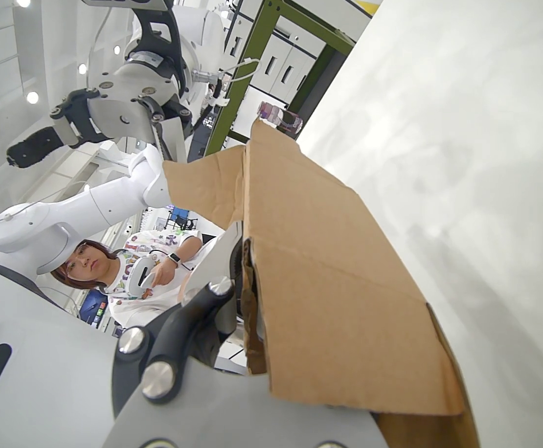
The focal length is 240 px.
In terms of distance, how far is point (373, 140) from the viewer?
0.316m

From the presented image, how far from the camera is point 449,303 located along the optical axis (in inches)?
7.46

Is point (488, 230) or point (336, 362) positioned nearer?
point (336, 362)

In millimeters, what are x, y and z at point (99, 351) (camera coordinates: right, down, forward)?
(-304, 227, 380)

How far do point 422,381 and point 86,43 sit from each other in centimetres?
665.6

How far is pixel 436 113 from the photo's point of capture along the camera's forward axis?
0.238 m

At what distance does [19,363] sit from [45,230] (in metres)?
0.242

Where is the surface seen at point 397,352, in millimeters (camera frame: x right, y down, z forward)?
(38, 39, 71)

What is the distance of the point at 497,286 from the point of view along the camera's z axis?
0.162 m

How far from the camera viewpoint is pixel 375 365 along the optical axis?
0.066 m

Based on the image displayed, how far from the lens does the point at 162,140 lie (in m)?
0.174

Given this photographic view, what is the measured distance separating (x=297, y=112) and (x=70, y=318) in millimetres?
1122

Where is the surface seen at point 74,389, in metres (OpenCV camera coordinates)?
(-0.302, 0.255, 0.317)

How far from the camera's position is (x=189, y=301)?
0.075 m

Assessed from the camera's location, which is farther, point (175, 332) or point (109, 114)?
point (109, 114)

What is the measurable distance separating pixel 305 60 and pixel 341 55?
2.110 ft

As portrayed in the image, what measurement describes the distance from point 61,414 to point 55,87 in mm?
5959

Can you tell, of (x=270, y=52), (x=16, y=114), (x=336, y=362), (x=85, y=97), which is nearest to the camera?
(x=336, y=362)

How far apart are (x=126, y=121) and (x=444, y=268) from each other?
0.994 ft

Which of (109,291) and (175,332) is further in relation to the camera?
(109,291)

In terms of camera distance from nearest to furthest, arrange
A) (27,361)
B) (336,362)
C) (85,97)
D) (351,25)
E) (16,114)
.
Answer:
(336,362) < (85,97) < (27,361) < (351,25) < (16,114)

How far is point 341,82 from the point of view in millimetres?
426

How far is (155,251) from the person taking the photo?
929 mm
